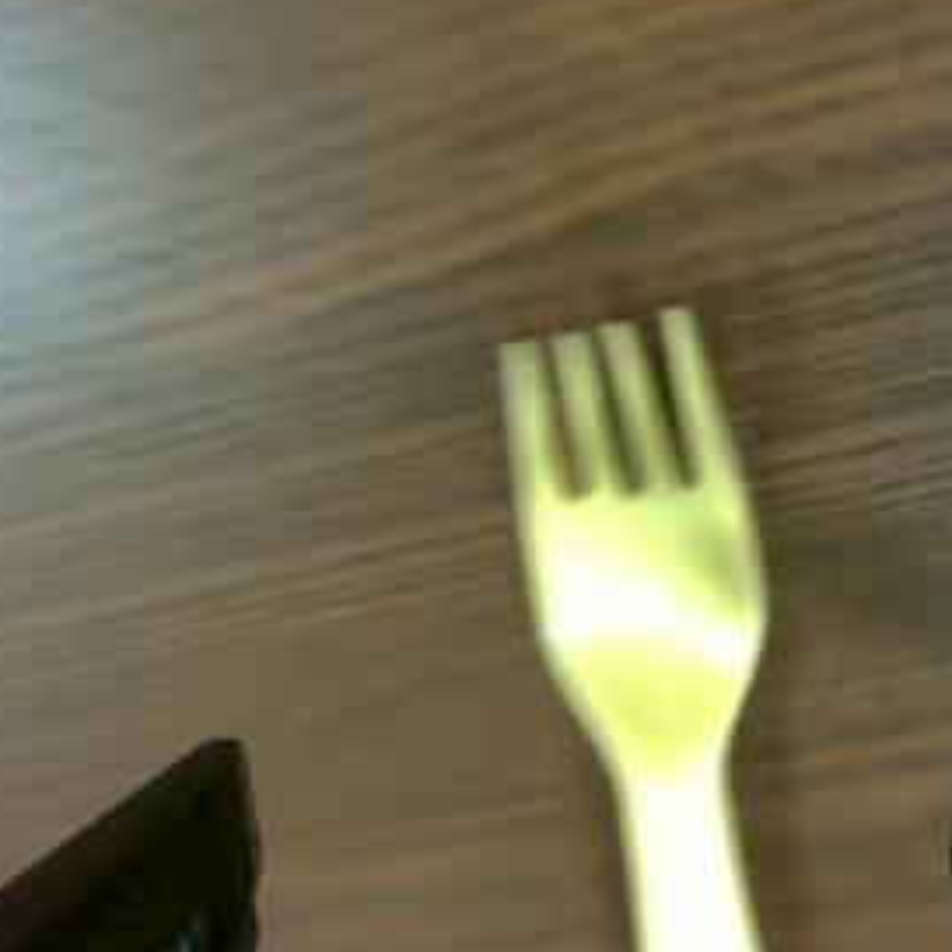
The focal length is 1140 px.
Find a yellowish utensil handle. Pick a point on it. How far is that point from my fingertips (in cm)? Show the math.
Where the fingertips would meet: at (635, 797), depth ≈ 9.5 cm
Yellowish utensil handle: at (673, 922), depth ≈ 15.7 cm
Ahead = object depth - fingertip depth = 15.7 - 9.5 = 6.2 cm
Right of the fingertips ≈ 0.5 cm
Down from the fingertips ≈ 4.1 cm
Total distance = √(ahead² + right² + down²) = √(6.2² + 0.5² + 4.1²) = 7.4 cm
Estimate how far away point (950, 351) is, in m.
0.128
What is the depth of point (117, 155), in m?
0.124
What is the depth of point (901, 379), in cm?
13.0
